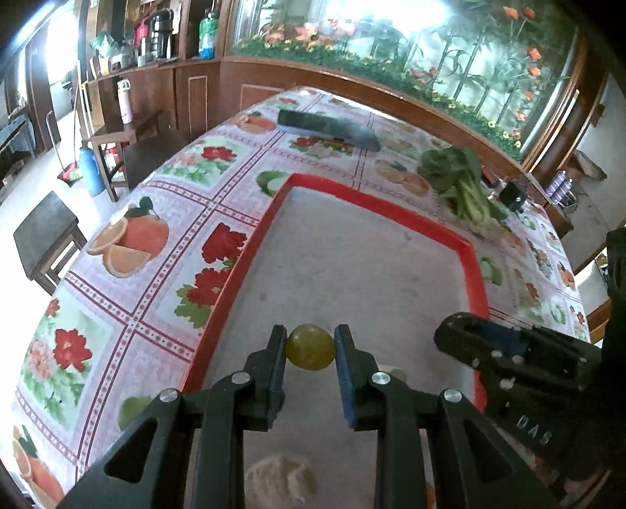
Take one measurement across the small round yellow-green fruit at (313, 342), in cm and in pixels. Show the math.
Real size ≈ 2.3 cm
Endpoints: (301, 368), (321, 327)
Apparent size = √((321 − 301)² + (368 − 327)²) = 46 px
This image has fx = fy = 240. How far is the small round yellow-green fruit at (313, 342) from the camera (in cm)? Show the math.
Depth = focal length × real size / apparent size = 240 × 2.3 / 46 = 12.0 cm
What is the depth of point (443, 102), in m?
0.839
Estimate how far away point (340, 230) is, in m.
0.214
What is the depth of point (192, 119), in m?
1.013
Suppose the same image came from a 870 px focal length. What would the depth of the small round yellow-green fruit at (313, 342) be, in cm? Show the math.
Depth = focal length × real size / apparent size = 870 × 2.3 / 46 = 43.5 cm
